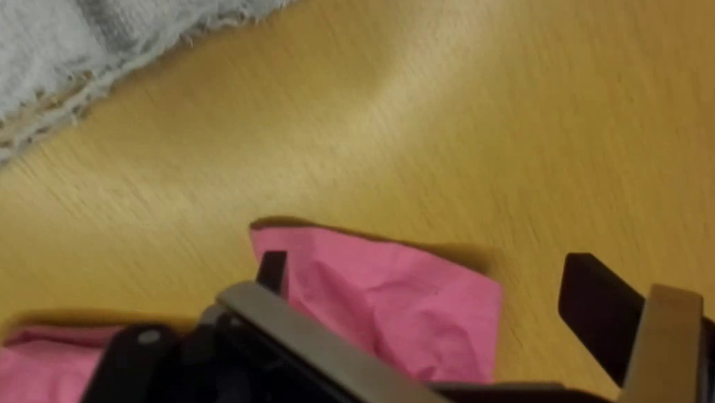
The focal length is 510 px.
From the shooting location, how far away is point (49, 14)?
229 millimetres

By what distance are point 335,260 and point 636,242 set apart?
0.639 feet

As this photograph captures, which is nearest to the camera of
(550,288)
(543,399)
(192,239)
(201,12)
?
(543,399)

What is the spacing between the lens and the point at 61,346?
0.919ft

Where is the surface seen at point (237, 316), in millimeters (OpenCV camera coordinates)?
(-26, 25, 111)

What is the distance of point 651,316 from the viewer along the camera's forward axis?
11.4cm

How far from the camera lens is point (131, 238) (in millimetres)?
284

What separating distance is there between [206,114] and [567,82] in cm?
19.5

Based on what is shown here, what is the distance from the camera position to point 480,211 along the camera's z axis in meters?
0.313

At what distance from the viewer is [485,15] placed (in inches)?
10.38

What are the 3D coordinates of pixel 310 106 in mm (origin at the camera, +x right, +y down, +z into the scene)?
(-25, -50, 270)

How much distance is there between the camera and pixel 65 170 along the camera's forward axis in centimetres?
26.3

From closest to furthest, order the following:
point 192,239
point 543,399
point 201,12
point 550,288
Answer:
point 543,399
point 201,12
point 192,239
point 550,288

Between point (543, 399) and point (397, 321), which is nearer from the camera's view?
point (543, 399)

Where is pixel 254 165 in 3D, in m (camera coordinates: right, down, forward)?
(-0.057, -0.020, 0.278)

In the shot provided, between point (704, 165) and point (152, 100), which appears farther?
point (704, 165)

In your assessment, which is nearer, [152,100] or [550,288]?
[152,100]

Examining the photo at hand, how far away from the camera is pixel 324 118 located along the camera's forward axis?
0.273m

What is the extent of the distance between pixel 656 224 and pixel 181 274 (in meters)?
0.296

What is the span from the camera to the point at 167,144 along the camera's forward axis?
266 millimetres

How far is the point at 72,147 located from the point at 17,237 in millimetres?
65

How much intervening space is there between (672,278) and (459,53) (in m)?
0.222

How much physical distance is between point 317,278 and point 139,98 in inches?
5.59
